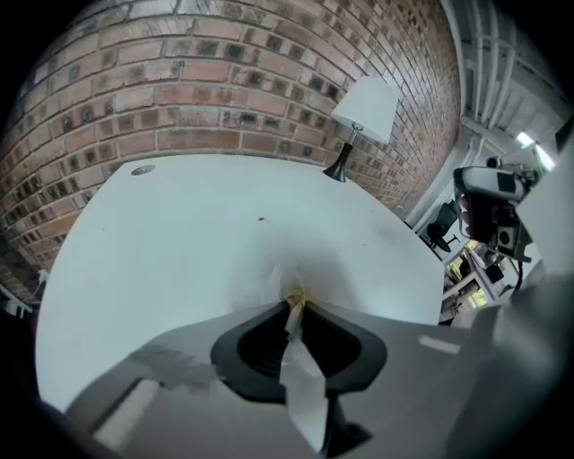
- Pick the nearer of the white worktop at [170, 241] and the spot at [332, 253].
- the white worktop at [170, 241]
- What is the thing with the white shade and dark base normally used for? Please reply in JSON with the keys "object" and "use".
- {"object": "table lamp", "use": "lighting up a room or work area"}
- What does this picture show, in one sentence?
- It shows a wide-angle view of a black gripper holding something pale over a white table beside a brick wall.
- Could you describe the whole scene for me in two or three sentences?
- A black gripper is held over a white tabletop, with something pale and crinkled between its fingers. A lamp stands near the table's far edge in front of a brick wall. Off to the right, there is another device, and beyond it a room with a dark chair and exposed pipes or beams overhead.
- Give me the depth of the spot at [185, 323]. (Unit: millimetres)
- 81 millimeters
